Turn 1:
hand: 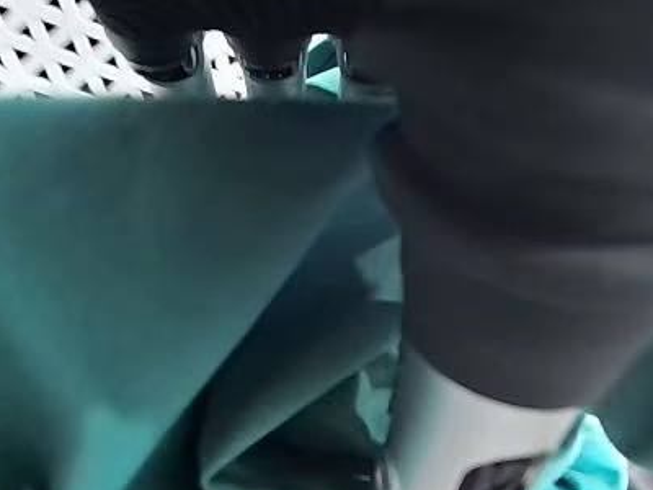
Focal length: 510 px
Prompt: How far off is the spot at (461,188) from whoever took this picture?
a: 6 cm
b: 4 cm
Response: a

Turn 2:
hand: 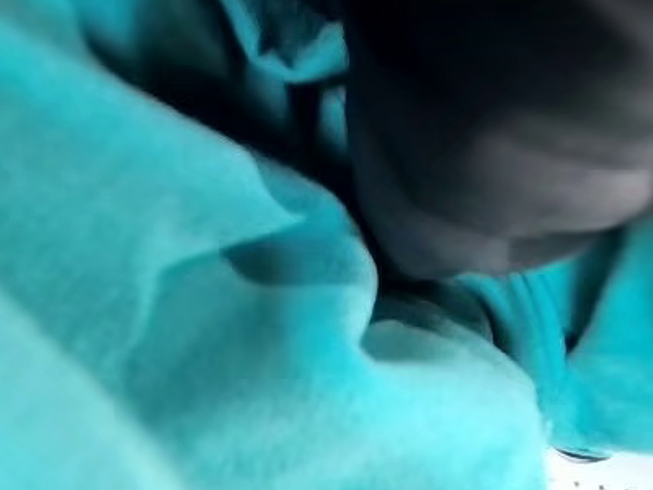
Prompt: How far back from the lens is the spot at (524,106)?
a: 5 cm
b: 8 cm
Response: a

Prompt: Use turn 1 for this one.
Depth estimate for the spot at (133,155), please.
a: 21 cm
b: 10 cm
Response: b

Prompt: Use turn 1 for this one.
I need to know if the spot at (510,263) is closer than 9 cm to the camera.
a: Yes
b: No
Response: a

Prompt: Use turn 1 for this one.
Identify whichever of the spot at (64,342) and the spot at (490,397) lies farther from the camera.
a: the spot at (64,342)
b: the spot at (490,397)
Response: a

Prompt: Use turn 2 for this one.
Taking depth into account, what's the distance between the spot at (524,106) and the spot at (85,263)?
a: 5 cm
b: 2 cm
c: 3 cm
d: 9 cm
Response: a

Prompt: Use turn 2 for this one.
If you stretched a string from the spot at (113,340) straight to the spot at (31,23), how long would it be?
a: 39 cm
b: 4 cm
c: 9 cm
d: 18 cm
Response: b

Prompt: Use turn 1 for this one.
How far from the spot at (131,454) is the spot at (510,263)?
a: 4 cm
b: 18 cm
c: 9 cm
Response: c

